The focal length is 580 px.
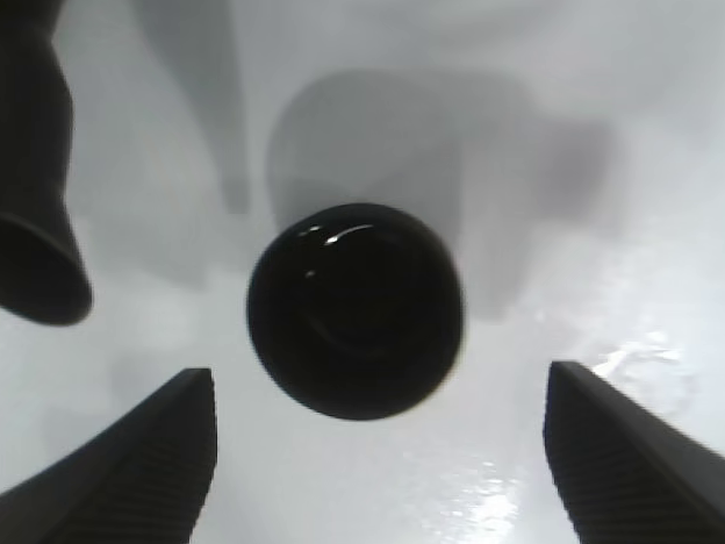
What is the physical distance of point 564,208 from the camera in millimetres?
144

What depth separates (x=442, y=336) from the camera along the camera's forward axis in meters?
0.162

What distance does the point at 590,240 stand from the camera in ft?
0.480

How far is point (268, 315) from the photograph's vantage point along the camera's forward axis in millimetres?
165

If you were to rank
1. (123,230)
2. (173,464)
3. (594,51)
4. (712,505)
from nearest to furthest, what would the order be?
(712,505) → (173,464) → (594,51) → (123,230)

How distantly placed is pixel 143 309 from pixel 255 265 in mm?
39

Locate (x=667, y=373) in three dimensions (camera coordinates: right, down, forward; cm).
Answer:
(8.1, 2.7, 15.6)

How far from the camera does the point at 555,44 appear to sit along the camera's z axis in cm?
13.1

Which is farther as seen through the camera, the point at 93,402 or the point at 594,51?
the point at 93,402

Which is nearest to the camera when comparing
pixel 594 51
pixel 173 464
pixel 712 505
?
pixel 712 505

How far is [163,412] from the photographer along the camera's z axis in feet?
0.319

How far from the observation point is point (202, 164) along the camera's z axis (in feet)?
0.510

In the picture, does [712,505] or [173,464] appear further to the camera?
[173,464]

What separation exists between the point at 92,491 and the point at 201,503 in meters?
0.041

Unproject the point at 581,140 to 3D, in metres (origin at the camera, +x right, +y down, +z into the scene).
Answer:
(0.052, -0.031, 0.138)

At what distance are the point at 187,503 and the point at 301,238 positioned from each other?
0.073 metres

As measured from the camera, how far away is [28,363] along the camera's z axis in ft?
0.626

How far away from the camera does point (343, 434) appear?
18.0 centimetres

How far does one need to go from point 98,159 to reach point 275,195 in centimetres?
5.1

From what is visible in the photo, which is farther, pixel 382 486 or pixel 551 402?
pixel 382 486

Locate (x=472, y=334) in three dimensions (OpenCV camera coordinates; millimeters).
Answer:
(30, 17, 161)

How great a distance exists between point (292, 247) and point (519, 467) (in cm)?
9.3

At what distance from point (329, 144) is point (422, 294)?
47 mm
